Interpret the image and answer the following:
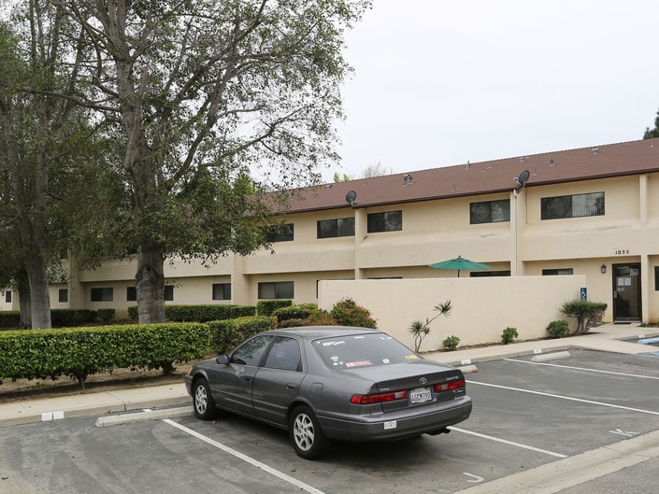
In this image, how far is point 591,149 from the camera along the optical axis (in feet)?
93.5

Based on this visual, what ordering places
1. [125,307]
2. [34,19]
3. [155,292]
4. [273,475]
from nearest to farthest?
[273,475] → [155,292] → [34,19] → [125,307]

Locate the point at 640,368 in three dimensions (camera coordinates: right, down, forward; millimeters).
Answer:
(6833, 2667, 14260)

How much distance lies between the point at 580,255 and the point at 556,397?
15601 millimetres

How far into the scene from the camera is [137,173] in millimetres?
17152

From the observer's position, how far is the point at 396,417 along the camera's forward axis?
6.95m

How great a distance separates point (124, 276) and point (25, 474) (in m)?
38.5

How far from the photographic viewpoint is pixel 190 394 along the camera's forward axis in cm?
1054

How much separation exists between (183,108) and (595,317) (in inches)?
578

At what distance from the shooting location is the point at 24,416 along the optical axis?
10192 mm

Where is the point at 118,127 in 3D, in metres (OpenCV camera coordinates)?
(-6.09, -3.47, 19.25)

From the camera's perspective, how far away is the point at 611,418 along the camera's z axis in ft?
30.9

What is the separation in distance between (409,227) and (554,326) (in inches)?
460

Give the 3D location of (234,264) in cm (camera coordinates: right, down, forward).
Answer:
(-536, 99, 3754)

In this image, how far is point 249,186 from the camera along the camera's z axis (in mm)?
17372

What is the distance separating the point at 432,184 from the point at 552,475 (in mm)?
25333

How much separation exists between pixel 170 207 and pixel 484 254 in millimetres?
15750

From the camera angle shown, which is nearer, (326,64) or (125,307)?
(326,64)

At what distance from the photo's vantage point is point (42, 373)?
39.9 feet

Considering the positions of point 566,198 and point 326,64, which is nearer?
point 326,64

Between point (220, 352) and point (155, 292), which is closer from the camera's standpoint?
point (220, 352)

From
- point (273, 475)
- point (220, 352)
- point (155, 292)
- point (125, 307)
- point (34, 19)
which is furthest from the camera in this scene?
point (125, 307)

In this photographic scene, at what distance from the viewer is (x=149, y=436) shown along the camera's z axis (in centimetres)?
898
